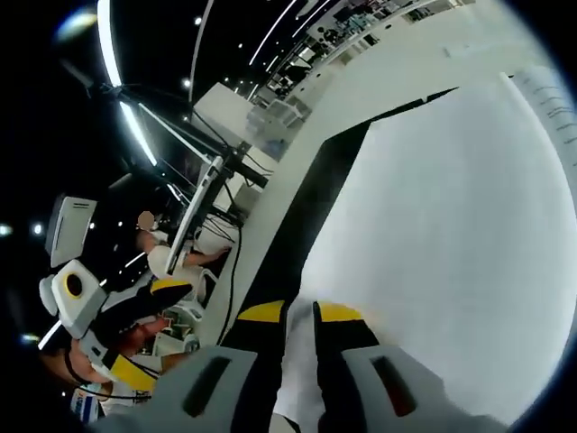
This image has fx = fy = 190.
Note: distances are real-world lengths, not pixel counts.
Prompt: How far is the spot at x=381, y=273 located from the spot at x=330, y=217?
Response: 0.084 meters.

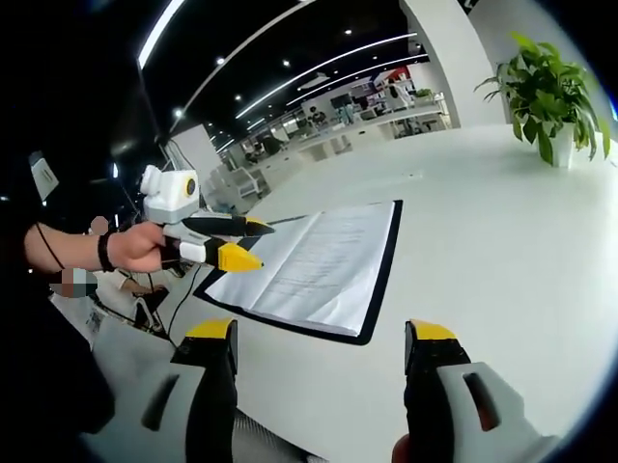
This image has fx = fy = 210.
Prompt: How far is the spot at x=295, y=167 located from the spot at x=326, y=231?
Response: 2.501 meters.

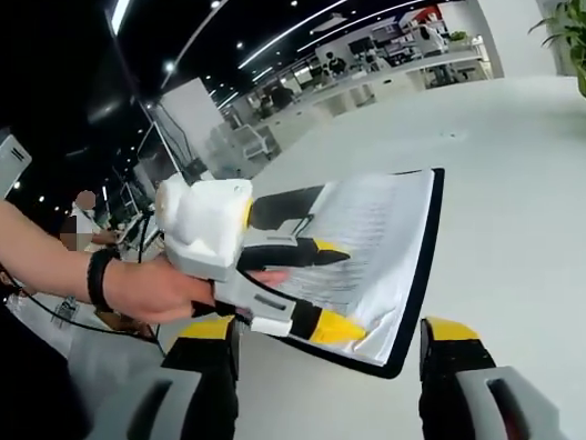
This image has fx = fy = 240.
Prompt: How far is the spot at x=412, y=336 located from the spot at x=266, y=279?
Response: 0.161 meters.

